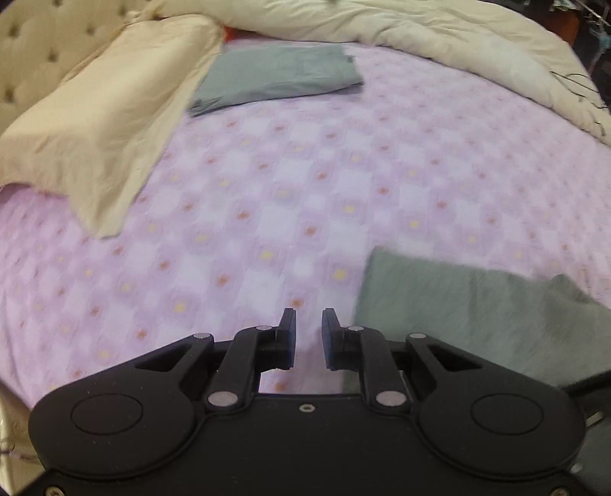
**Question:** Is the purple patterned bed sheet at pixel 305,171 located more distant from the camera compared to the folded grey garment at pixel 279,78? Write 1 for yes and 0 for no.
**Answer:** 0

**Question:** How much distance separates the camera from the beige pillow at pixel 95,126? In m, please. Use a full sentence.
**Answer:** Along the camera's viewing axis, the beige pillow at pixel 95,126 is 0.311m out.

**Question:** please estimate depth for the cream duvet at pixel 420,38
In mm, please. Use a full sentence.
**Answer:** In camera coordinates, the cream duvet at pixel 420,38 has a depth of 561mm.

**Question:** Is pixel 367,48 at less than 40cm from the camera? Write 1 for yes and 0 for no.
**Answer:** 0

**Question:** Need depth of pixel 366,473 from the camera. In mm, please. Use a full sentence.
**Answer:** From the viewpoint of this photo, pixel 366,473 is 41mm away.

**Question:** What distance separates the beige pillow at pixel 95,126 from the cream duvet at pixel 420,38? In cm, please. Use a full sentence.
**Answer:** The straight-line distance between the beige pillow at pixel 95,126 and the cream duvet at pixel 420,38 is 78.9cm.

